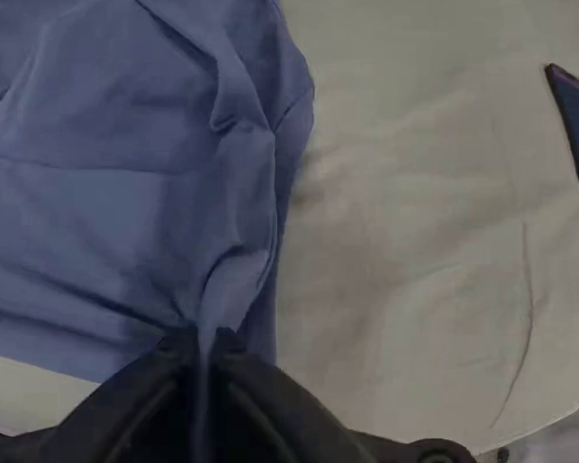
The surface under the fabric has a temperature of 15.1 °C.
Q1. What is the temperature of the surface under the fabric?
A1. 15.1 °C

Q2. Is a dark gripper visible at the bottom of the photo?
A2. Yes, a dark gripper is visible at the bottom.

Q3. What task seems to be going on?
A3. Handling or folding fabric

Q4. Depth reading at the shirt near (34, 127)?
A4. 148 millimeters.

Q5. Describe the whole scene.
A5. A wrinkled piece of fabric in a blue-purple shade lies on a pale beige surface, covering much of the left side. A dark gripper reaches in from the bottom and meets the fabric's edge. Part of a dark object shows at the right edge.

